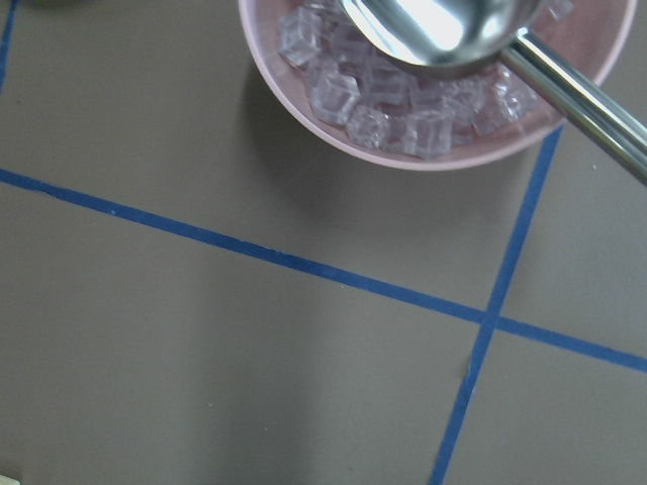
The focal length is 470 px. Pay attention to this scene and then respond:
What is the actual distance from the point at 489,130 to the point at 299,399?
228 mm

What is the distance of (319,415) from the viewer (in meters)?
0.347

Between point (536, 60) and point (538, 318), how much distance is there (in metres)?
0.188

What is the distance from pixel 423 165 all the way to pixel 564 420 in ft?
0.759

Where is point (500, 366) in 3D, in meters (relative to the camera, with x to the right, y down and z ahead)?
(0.127, 0.091, 0.337)

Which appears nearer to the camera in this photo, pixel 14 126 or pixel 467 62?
pixel 467 62

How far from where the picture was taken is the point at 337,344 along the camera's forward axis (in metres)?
0.343

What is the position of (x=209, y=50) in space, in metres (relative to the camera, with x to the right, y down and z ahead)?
(-0.083, -0.137, 0.335)

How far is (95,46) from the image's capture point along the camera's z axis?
34.0 cm

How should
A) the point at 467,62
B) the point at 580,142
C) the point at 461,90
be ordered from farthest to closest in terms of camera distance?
the point at 580,142, the point at 461,90, the point at 467,62

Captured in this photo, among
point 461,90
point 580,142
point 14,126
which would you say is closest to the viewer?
point 461,90

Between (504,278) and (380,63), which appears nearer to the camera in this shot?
(380,63)

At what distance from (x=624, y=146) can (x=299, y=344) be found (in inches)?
9.31

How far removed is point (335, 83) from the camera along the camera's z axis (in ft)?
0.931

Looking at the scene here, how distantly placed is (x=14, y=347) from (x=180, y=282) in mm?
141

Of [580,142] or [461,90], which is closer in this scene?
[461,90]

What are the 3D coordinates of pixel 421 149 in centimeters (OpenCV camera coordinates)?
(5.7, -5.5, 27.7)

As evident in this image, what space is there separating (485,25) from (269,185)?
174 millimetres

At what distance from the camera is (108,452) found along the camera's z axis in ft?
1.177

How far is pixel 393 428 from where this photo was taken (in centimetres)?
34.5

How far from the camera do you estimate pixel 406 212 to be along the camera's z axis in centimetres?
33.4

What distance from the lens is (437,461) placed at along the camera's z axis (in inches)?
13.56

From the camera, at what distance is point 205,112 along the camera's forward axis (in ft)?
1.110
